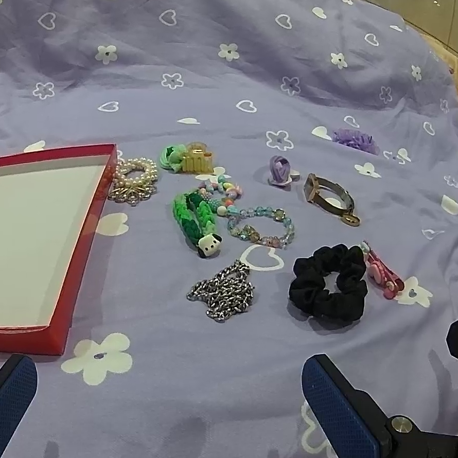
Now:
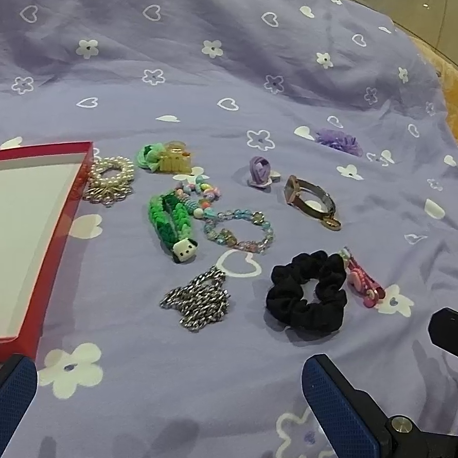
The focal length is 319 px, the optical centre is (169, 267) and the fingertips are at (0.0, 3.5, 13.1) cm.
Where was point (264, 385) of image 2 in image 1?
[287, 372]
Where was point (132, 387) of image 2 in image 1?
[159, 373]
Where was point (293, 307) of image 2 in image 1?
[315, 297]
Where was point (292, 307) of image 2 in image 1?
[314, 297]
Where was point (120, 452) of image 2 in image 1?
[143, 438]
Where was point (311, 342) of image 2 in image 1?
[333, 332]
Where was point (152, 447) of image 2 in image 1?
[175, 433]
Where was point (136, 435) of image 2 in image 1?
[161, 420]
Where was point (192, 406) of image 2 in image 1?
[216, 392]
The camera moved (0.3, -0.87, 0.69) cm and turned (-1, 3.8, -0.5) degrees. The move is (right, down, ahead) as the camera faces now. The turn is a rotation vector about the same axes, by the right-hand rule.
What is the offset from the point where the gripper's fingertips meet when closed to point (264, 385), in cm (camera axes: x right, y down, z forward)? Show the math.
In image 1: (287, 372)
Lens distortion: large, but it has little effect on this depth
Corrected for the turn = (287, 372) rotated by (1, -3.8, 0.5) degrees = (262, 365)
Disparity in y = 365 - 385 = -20 px
Pixels from centre = 365 - 267 = 98 px
Depth = (focal length · move down - pixels from centre · move ahead) / disparity = (319 · (-0.87) - 98 · 0.69) / (-20) = (-277.53 - 67.62) / (-20) = -345.15 / (-20) = 17.3 cm
Right of the camera ≈ 5.6 cm
Down from the camera ≈ 7.0 cm
From the fingertips = (right, down, depth) - fingertips = (5.6, 7.0, 17.3) - (0.0, 3.5, 13.1) = (5.6, 3.5, 4.2) cm
Is that point where the fingertips would close? no
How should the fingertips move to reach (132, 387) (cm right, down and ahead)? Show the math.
In image 1: (159, 373)
Lens distortion: too large to triangulate
Depth ≈ 16.2 cm
Right of the camera ≈ -2.0 cm
Down from the camera ≈ 6.5 cm
From the fingertips = (right, down, depth) - fingertips = (-2.0, 6.5, 16.2) - (0.0, 3.5, 13.1) = (-2.0, 3.0, 3.1) cm
Is that point where the fingertips would close? no
